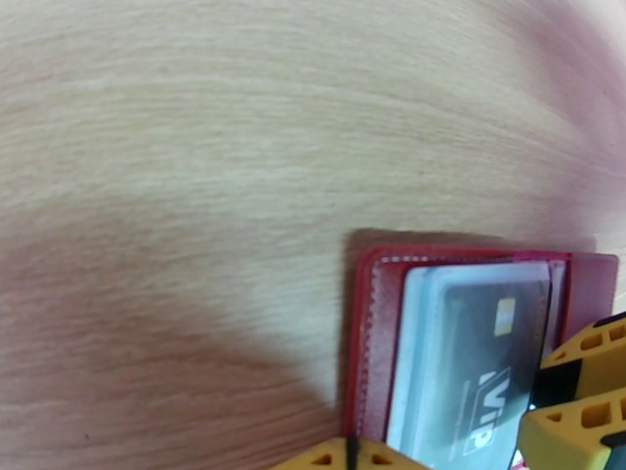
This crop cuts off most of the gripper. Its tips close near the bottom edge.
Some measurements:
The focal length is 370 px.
Question: fingertip offset to the card holder at <373, 331> in gripper frame? Round it. Spell it out.
Answer: right zero centimetres, then up three centimetres, then forward one centimetre

Question: How far off is the dark card at <481, 367> from whoever took this picture? Round it. Spell it out.
Answer: ten centimetres

Question: how far left or right do the fingers have to go to be in line with the dark card at <481, 367>
Round it. Spell it out.
Answer: right four centimetres

